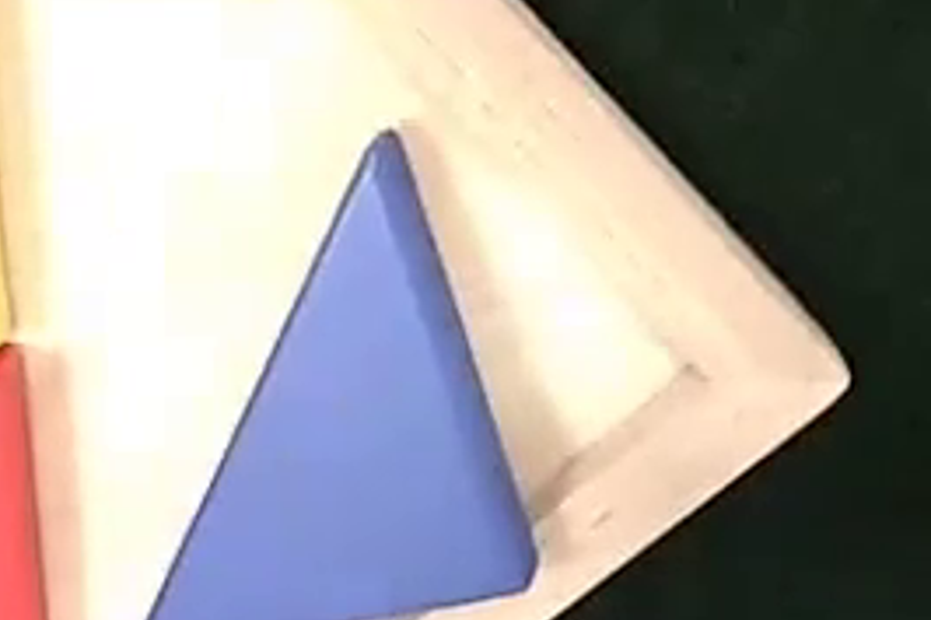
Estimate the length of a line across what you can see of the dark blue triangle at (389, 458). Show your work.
True size ≈ 3.3 cm
Edges: (255, 395), (530, 526)
Apparent size = √((530 − 255)² + (526 − 395)²) = 305 px
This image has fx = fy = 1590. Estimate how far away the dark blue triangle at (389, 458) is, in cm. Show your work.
Depth = focal length × true size / apparent size = 1590 × 3.3 / 305 = 17.2 cm
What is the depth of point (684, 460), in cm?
16.7
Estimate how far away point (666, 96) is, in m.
0.153
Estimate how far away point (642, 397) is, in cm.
16.6
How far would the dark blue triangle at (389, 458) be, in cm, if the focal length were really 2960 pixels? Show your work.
Depth = focal length × true size / apparent size = 2960 × 3.3 / 305 = 32.0 cm
